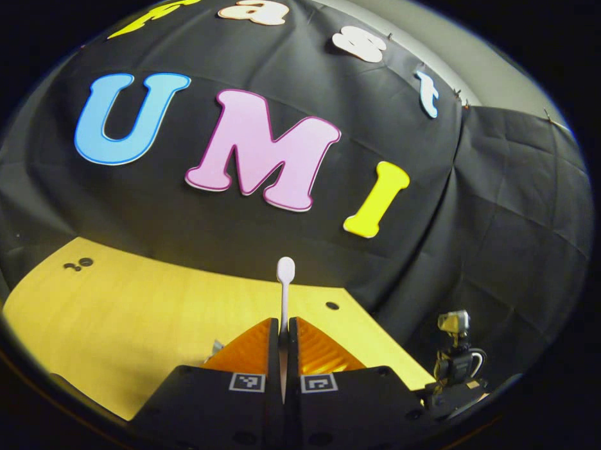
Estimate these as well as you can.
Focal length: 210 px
1. Estimate the real-world distance between the point at 118,175 and the point at 411,343.
Options: 944 millimetres | 1351 millimetres | 660 millimetres | 461 millimetres
1351 millimetres
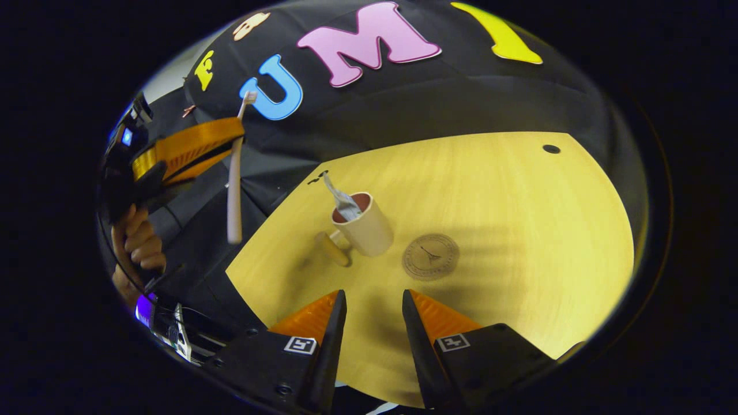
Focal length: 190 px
2. Estimate the real-world distance between the worktop at 519,230 and the cup at 362,229.
Options: 129 millimetres | 257 millimetres | 182 millimetres | 362 millimetres
257 millimetres
